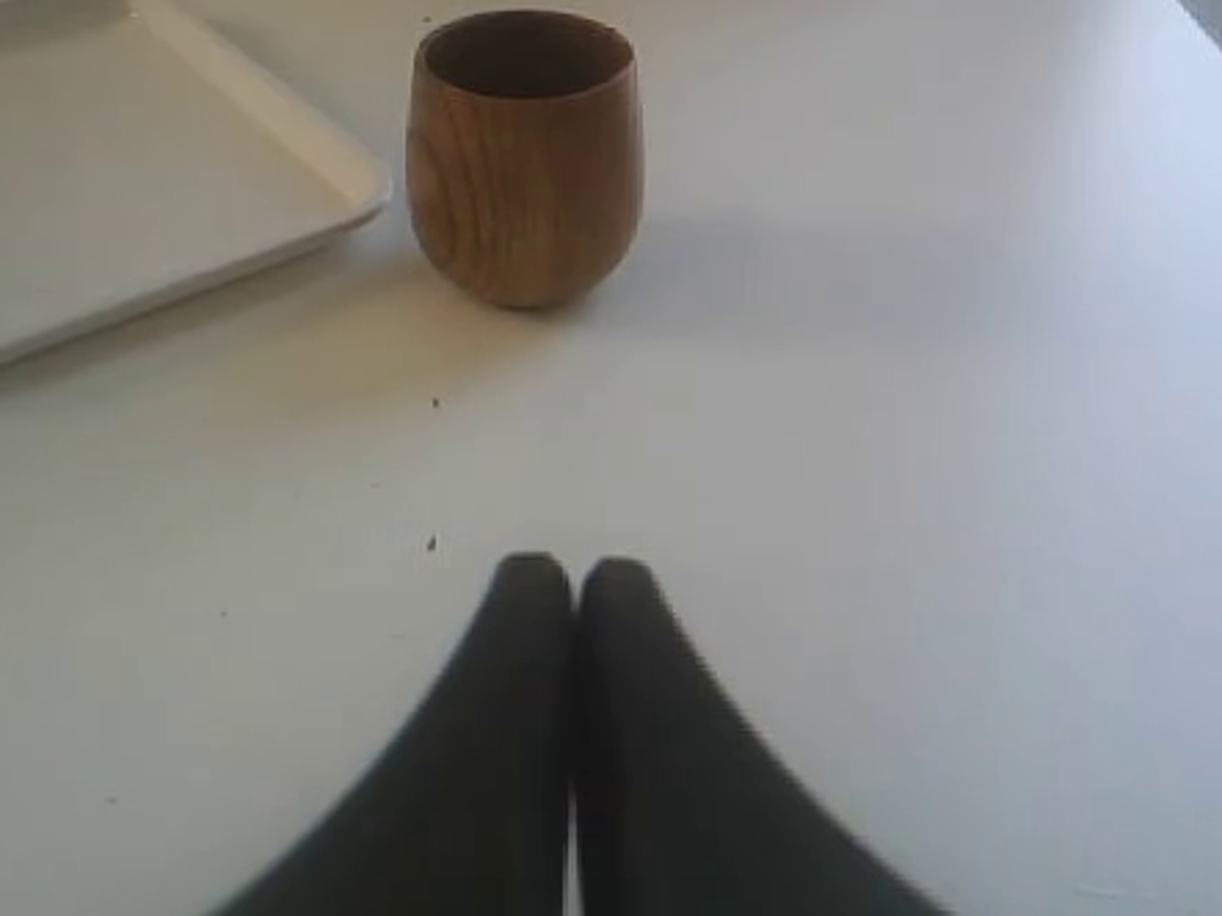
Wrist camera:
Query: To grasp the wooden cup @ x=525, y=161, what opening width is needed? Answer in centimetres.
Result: It measures about 7.8 cm.
